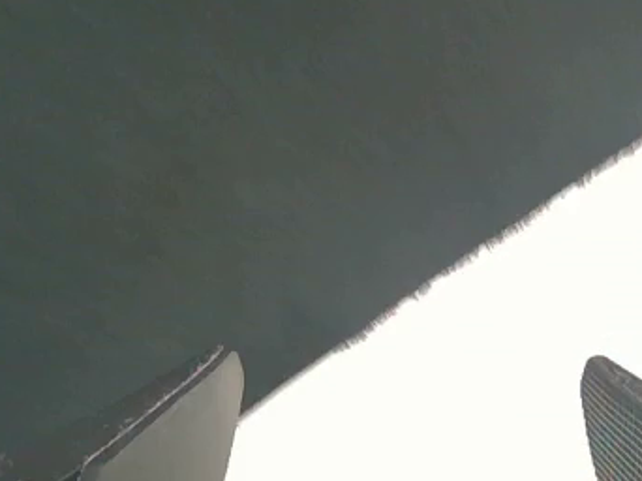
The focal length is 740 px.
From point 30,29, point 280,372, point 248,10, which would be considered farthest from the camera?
point 280,372

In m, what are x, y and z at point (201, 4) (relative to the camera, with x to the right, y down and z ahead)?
(-0.036, -0.071, 0.234)

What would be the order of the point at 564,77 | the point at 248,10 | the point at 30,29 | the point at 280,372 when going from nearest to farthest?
1. the point at 30,29
2. the point at 248,10
3. the point at 280,372
4. the point at 564,77

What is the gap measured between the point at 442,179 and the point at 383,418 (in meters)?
0.09

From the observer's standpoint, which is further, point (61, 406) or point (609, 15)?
point (609, 15)

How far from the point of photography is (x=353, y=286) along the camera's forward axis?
0.27 meters

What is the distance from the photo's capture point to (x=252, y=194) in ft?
0.82

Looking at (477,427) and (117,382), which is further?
(477,427)

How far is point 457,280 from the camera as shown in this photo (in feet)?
0.93

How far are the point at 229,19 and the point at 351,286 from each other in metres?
0.10

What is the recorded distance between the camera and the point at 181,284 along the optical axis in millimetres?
245

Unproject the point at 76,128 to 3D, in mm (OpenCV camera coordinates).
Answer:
(-71, -32, 226)

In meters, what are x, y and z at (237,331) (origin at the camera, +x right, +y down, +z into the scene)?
(-0.028, 0.031, 0.254)

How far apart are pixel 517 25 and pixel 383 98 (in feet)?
0.21

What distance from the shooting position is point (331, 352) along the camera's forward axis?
26.9cm

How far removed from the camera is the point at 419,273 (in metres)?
0.28

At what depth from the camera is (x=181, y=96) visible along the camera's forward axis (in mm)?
236

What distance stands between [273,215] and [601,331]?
0.16 m

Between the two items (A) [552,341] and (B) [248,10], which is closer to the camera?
(B) [248,10]

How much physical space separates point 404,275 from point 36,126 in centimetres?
13.2

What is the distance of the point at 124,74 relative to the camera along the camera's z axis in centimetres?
22.9

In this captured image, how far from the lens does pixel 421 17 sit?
26.2cm

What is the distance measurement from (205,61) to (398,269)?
9.9 cm
